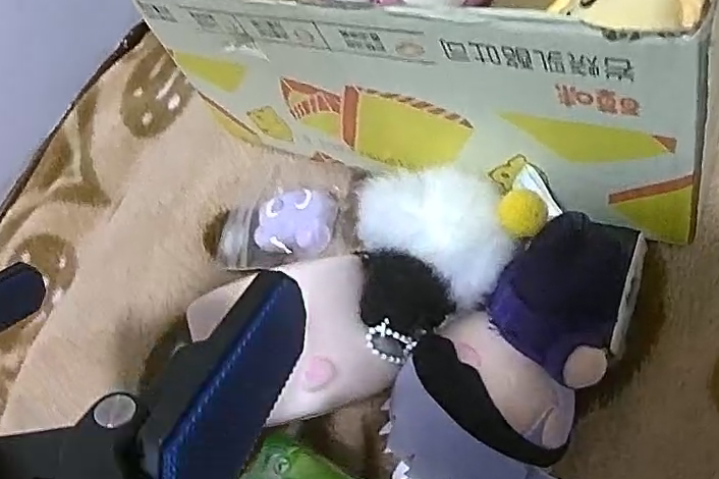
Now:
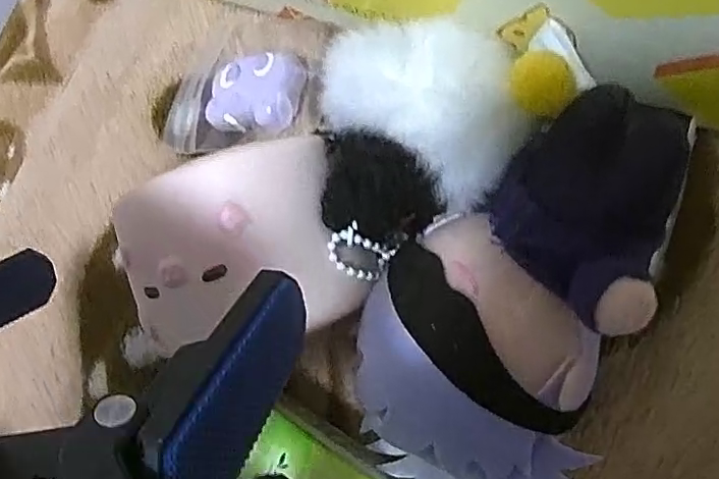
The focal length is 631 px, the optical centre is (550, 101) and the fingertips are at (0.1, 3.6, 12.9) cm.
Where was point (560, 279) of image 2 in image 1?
[539, 352]
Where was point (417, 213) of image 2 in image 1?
[433, 311]
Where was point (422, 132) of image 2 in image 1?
[436, 251]
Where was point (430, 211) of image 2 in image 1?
[443, 310]
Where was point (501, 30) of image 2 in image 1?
[491, 172]
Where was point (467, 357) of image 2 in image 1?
[474, 411]
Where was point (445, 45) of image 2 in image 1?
[450, 186]
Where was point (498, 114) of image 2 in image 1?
[491, 237]
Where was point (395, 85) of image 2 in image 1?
[415, 216]
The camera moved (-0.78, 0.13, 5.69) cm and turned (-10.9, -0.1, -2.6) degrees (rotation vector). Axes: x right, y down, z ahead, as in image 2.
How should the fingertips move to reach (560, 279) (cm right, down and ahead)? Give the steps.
Match in image 1: (539, 352)
Lens distortion: too large to triangulate
Depth ≈ 13.3 cm
Right of the camera = (x - centre x) * depth / focal length = (560 - 550) * 13.3 / 631 = 0.2 cm
Down from the camera = (y - centre y) * depth / focal length = (279 - 101) * 13.3 / 631 = 3.8 cm
From the fingertips = (right, down, depth) - fingertips = (0.2, 3.8, 13.3) - (0.1, 3.6, 12.9) = (0.1, 0.2, 0.4) cm
Between the fingers? yes
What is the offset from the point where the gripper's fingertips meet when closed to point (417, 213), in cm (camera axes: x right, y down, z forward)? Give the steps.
Match in image 1: (433, 311)
Lens distortion: too large to triangulate
Depth ≈ 15.7 cm
Right of the camera = (x - centre x) * depth / focal length = (417 - 550) * 15.7 / 631 = -3.3 cm
Down from the camera = (y - centre y) * depth / focal length = (213 - 101) * 15.7 / 631 = 2.8 cm
From the fingertips = (right, down, depth) - fingertips = (-3.3, 2.8, 15.7) - (0.1, 3.6, 12.9) = (-3.4, -0.8, 2.8) cm
Between the fingers? no
